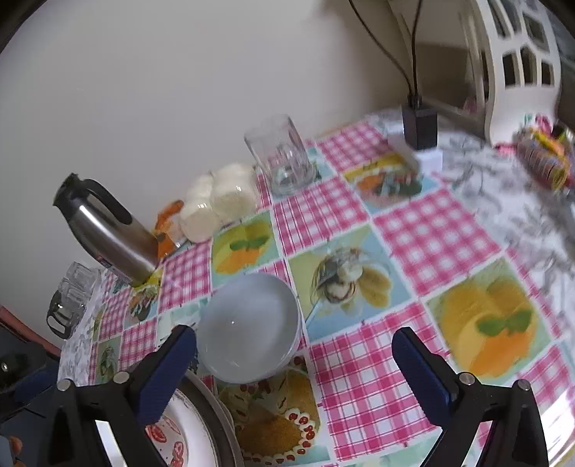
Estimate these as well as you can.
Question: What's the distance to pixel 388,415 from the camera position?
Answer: 14.4cm

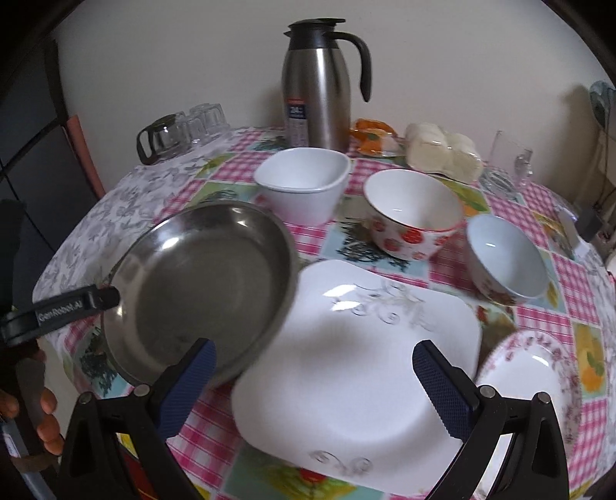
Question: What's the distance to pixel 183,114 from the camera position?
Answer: 50.3cm

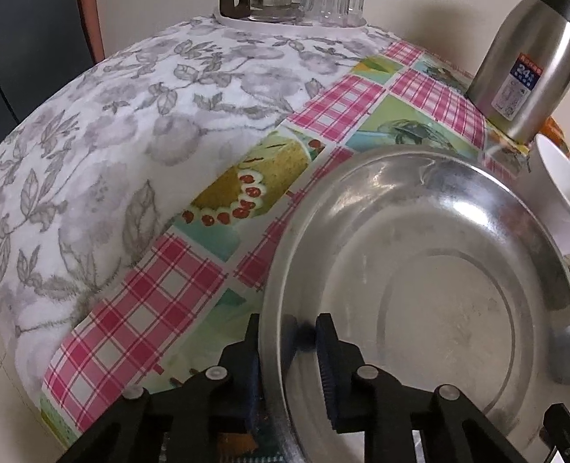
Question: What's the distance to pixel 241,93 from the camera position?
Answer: 22.1cm

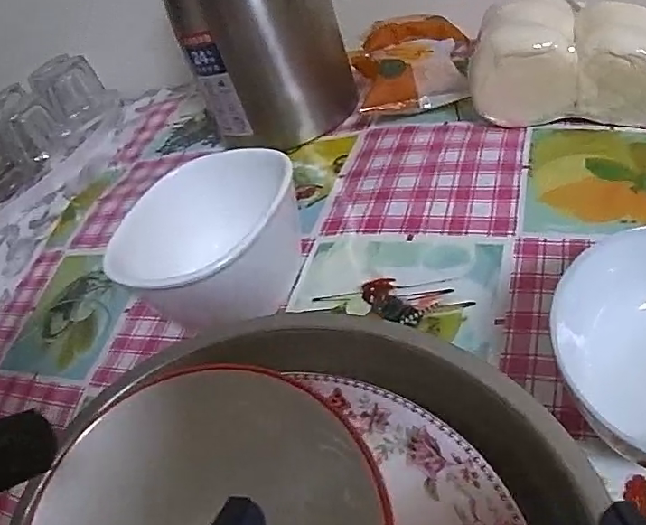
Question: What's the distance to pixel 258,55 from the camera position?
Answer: 39.7cm

